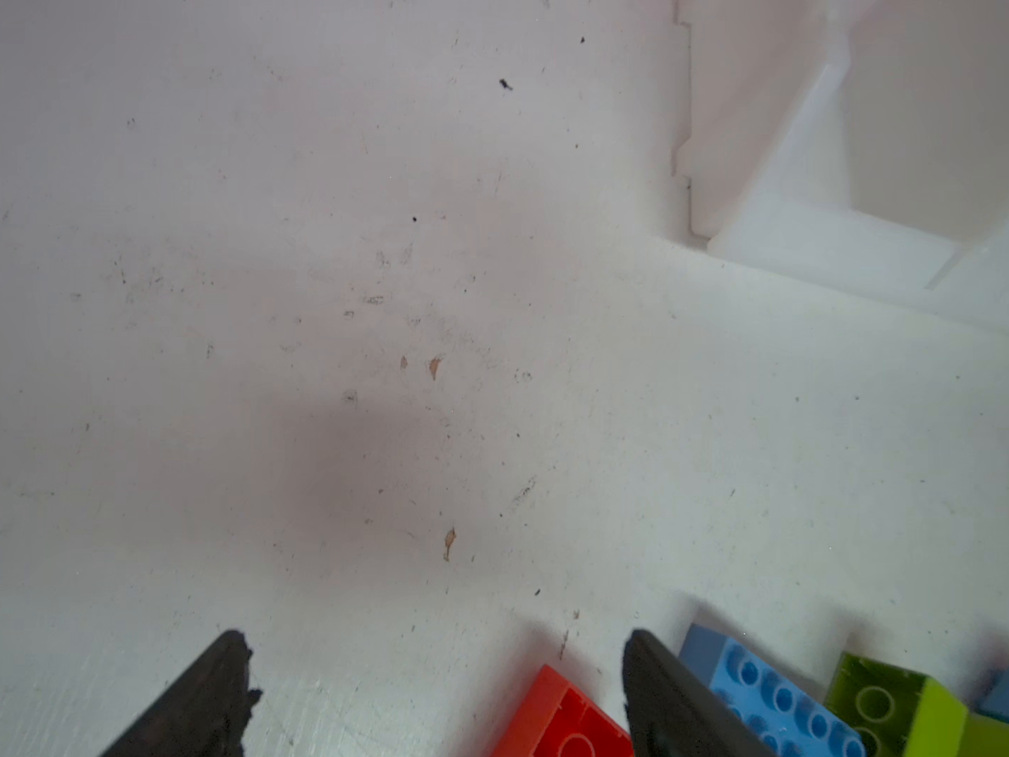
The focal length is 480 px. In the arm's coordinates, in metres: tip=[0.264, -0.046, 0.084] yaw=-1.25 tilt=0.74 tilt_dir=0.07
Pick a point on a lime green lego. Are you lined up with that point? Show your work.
Lime green lego: pixel (904, 715)
Going straight down, the gripper lands at: (380, 599)
Error right in the image ≈ 0.194 m
Error up in the image ≈ -0.043 m
Image right, in the arm's axes = (cos(yaw), sin(yaw)) = (cos(-1.25), sin(-1.25)) = (0.315, -0.949)
Image up, in the arm's axes = (-sin(yaw), cos(yaw)) = (0.949, 0.315)
Move = error right * image right + error up * image up = 0.194 * (0.315, -0.949) + (-0.043) * (0.949, 0.315) = (0.020, -0.198) m
New position = tip + move = (0.264, -0.046) + (0.020, -0.198) = (0.284, -0.244) m
Distance to move = sqrt(0.020^2 + (-0.198)^2) = 0.199 m
Lined up (within 0.02 m)? 0.199 >= 0.02, so no
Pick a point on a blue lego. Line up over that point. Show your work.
Blue lego: pixel (800, 729)
Going straight down, the gripper lands at: (380, 599)
Error right in the image ≈ 0.152 m
Error up in the image ≈ -0.045 m
Image right, in the arm's axes = (cos(yaw), sin(yaw)) = (cos(-1.25), sin(-1.25)) = (0.315, -0.949)
Image up, in the arm's axes = (-sin(yaw), cos(yaw)) = (0.949, 0.315)
Move = error right * image right + error up * image up = 0.152 * (0.315, -0.949) + (-0.045) * (0.949, 0.315) = (0.005, -0.158) m
New position = tip + move = (0.264, -0.046) + (0.005, -0.158) = (0.269, -0.204) m
Distance to move = sqrt(0.005^2 + (-0.158)^2) = 0.158 m
Lined up already (within 0.02 m)? 0.158 >= 0.02, so no
